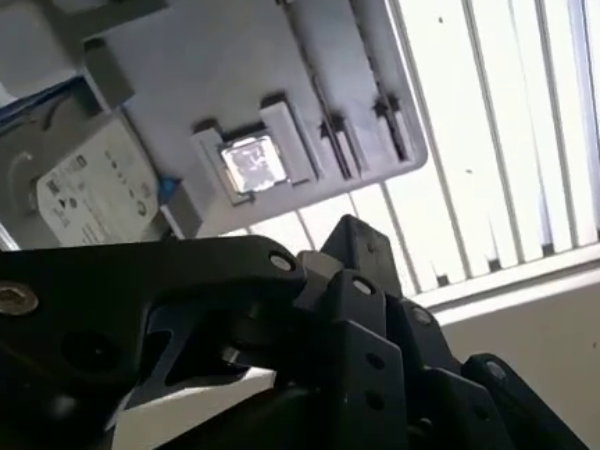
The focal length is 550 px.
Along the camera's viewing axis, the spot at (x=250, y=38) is three hundred twenty-nine millimetres out.
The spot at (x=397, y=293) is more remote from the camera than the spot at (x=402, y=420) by fifty-one millimetres.
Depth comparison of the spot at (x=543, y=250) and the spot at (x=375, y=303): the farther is the spot at (x=543, y=250).
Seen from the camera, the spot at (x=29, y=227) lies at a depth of two hundred forty-eight millimetres.
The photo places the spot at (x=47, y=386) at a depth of sixty-six millimetres.
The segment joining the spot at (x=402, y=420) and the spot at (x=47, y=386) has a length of forty-eight millimetres.
